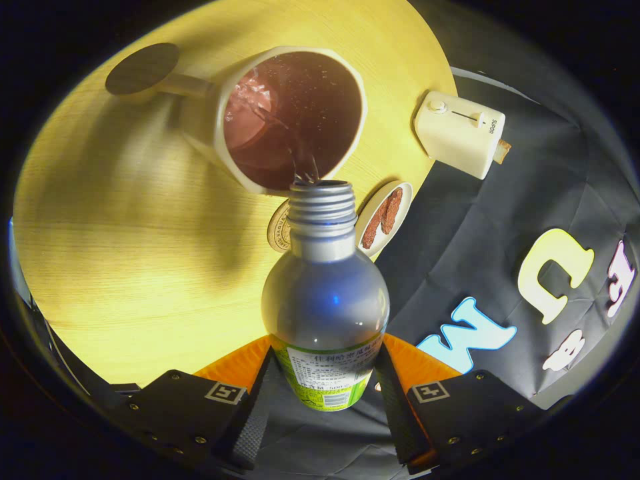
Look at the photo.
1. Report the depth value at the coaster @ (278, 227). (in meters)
0.258 meters.
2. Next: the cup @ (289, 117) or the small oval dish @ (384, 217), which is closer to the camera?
I'd say the cup.
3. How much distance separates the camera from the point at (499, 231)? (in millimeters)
Somewhere near 525 millimeters.
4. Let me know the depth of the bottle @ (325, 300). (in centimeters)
Depth: 8.1 centimeters.
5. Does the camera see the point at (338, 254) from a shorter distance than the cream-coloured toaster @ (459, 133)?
yes
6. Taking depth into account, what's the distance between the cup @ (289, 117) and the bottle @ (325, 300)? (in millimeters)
Close to 146 millimeters.
